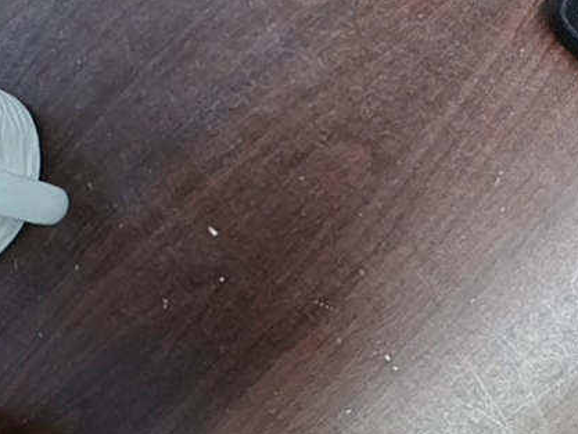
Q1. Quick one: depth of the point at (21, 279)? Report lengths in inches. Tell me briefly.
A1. Around 8.4 in.

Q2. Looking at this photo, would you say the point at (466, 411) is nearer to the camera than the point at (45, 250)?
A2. Yep.

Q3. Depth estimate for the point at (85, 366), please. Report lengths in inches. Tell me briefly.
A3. 8.0 in from the camera.

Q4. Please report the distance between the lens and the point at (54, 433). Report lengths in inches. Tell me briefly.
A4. Approximately 7.9 in.

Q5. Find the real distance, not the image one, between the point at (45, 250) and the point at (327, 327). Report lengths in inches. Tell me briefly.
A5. They're about 5.7 in apart.

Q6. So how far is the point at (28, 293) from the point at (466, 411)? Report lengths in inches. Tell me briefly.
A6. The distance is about 8.7 in.

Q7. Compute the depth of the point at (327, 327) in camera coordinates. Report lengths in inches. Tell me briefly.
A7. Depth: 7.6 in.

